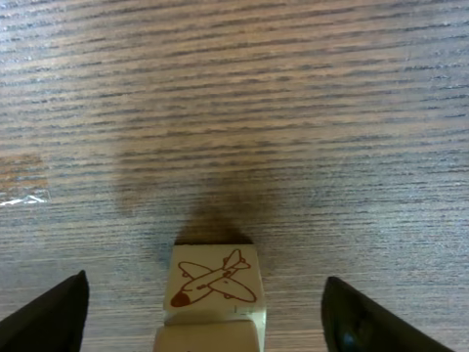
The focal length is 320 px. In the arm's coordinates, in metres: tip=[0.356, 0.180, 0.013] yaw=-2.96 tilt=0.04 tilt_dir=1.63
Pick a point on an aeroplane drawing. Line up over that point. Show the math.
Aeroplane drawing: pixel (211, 280)
Where the gripper would land: (204, 291)
Offset right in the picture ~ 0.002 m
Offset up in the picture ~ 0.000 m
Picture right, in the arm's axes = (cos(yaw), sin(yaw)) = (cos(-2.96), sin(-2.96)) = (-0.984, -0.181)
Picture up, in the arm's axes = (-sin(yaw), cos(yaw)) = (0.181, -0.984)
Move = offset right * picture right + offset up * picture up = 0.002 * (-0.984, -0.181) + 0.000 * (0.181, -0.984) = (-0.002, 0.000) m
Target = tip + move = (0.356, 0.180) + (-0.002, 0.000) = (0.354, 0.180) m
Length of the move = sqrt((-0.002)**2 + 0.000**2) = 0.002 m
Already lined up (within 0.02 m)? 0.002 < 0.02, so yes
